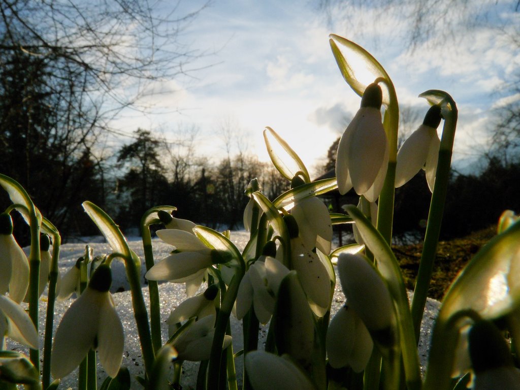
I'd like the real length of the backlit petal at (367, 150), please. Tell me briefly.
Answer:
Looks like 0.8 inches.
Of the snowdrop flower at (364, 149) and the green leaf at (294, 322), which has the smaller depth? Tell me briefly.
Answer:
the green leaf
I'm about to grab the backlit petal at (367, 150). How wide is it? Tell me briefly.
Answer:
About 0.3 inches, judging by the image.
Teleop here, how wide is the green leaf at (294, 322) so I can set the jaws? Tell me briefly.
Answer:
Probably around 0.3 inches.
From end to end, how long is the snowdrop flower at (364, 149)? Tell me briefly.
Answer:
Looks like 1.0 inches.
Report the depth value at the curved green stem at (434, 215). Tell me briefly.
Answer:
The curved green stem at (434, 215) sits about 5.5 inches away.
